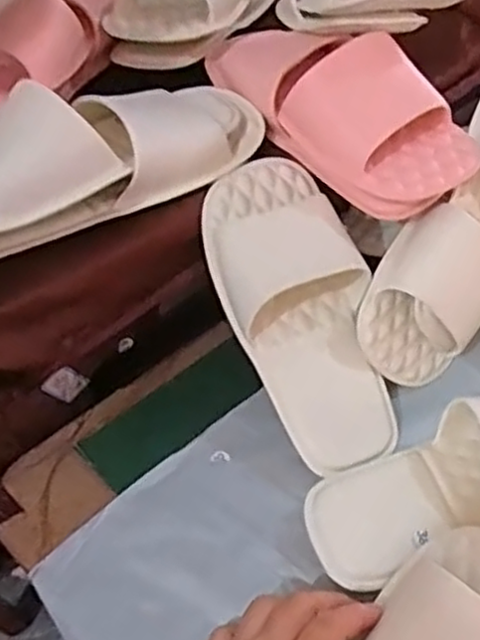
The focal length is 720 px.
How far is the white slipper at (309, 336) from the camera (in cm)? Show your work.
Edges: (235, 169), (380, 456)
Real size across the view ≈ 21.7 cm
Size in pixels = √((380 - 235)² + (456 - 169)²) = 322 px
Distance from the camera = focal length × real size / size in pixels = 720 × 21.7 / 322 = 48.5 cm
